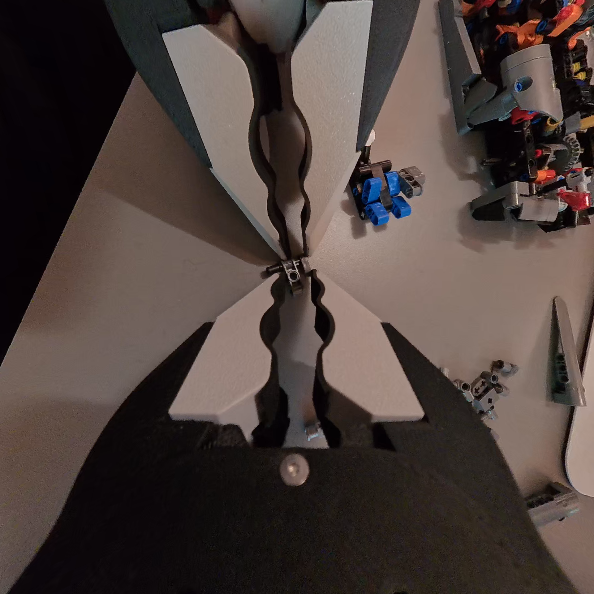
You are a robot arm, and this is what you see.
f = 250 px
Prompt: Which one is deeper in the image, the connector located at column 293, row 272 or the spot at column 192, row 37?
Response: The connector located at column 293, row 272 is deeper.

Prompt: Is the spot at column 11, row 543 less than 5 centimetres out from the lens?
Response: No.

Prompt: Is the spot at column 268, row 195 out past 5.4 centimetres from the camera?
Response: Yes.

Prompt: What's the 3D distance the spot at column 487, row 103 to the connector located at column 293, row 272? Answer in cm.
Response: Just about 17.6 centimetres.

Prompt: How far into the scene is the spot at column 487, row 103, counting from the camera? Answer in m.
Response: The camera is 0.169 metres from the spot at column 487, row 103.

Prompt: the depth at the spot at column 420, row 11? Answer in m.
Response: The depth is 0.186 metres.

